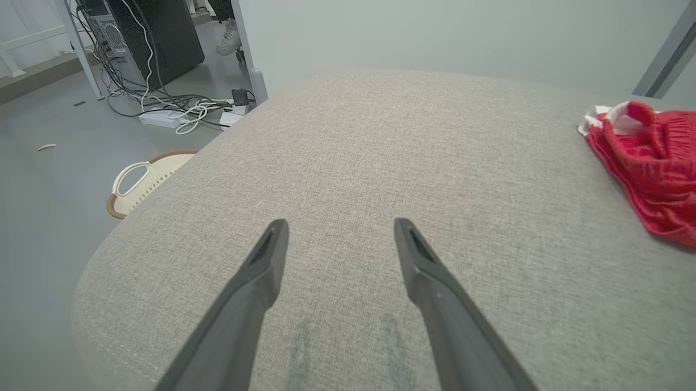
Q: Let me know the depth of the spot at pixel [557, 23]. I need it in millimetres. Tell me briefly.
A: It's roughly 517 millimetres from the lens.
Q: Looking at this photo, is the spot at pixel [305, 351] or the spot at pixel [268, 96] farther from where the picture was taken? Tell me briefly.
A: The spot at pixel [268, 96] is farther.
Q: Tell me the distance from the viewpoint to the spot at pixel [298, 109]. I need it in millimetres. Tell me briefly.
A: Around 325 millimetres.
Q: The spot at pixel [557, 23] vs the spot at pixel [391, 313]: is the first one nearer the camera? Write 1 for yes and 0 for no.
A: 0
Q: Distance from camera to the spot at pixel [645, 298]: does it exceed 300 millimetres? Write 1 for yes and 0 for no.
A: 0
Q: Give an estimate of the distance between the spot at pixel [557, 23] and the spot at pixel [645, 298]. I need it in millimetres. Tell me briefly.
A: 624 millimetres or so.
Q: Compute the norm of the vector from the spot at pixel [391, 313] to the spot at pixel [268, 96]. I need it in millimetres. Tell me briefly.
A: Approximately 873 millimetres.
